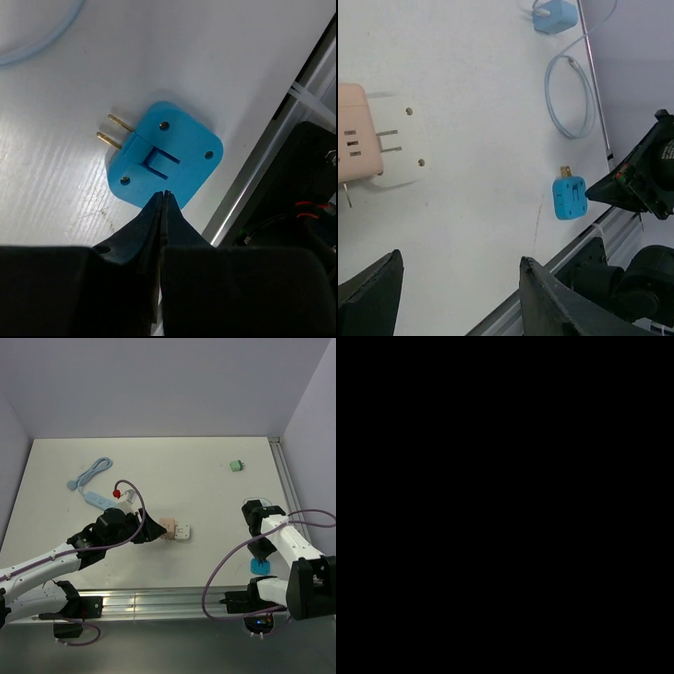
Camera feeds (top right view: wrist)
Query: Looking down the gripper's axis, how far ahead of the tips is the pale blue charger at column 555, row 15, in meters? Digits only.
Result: 0.397
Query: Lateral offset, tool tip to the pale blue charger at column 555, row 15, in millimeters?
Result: right by 100
